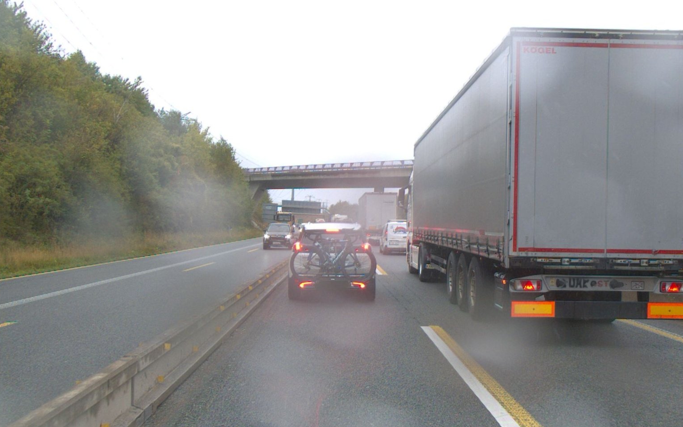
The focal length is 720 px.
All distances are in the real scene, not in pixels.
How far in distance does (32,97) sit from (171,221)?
53.4ft

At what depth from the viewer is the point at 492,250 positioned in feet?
30.1

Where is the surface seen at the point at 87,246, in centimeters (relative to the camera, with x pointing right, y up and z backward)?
(-1012, -128, -2906)

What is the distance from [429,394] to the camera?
6605mm

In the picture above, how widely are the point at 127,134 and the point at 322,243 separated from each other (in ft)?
139

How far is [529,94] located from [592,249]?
203 centimetres

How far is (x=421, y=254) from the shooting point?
69.1 ft

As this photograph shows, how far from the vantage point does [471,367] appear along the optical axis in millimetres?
7827

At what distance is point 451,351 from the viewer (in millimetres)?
8912

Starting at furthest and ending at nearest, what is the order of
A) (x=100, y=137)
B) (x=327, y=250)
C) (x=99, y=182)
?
1. (x=100, y=137)
2. (x=99, y=182)
3. (x=327, y=250)

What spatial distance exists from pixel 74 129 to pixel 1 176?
52.7 feet

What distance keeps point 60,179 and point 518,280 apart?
88.6 feet

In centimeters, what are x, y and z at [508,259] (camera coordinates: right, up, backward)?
(213, -56, -914)

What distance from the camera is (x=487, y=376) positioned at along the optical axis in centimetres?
732

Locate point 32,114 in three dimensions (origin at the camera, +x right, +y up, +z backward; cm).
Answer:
(-1607, 491, -3817)

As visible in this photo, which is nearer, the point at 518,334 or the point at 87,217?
the point at 518,334

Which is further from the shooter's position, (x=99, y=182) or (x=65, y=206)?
(x=99, y=182)

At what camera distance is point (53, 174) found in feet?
102

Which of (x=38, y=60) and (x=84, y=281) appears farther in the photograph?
(x=38, y=60)

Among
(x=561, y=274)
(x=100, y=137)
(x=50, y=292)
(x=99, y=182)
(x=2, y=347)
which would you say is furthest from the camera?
(x=100, y=137)

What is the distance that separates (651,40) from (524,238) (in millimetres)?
2889

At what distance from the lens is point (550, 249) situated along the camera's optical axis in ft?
29.5

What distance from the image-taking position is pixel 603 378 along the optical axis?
7300 millimetres
